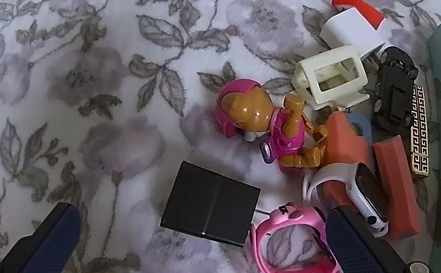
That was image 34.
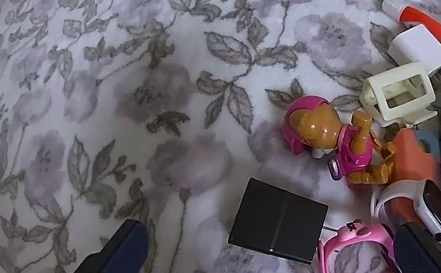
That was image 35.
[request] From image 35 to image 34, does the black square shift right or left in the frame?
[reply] left
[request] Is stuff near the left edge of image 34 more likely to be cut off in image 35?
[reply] no
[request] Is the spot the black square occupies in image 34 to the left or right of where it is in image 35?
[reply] left
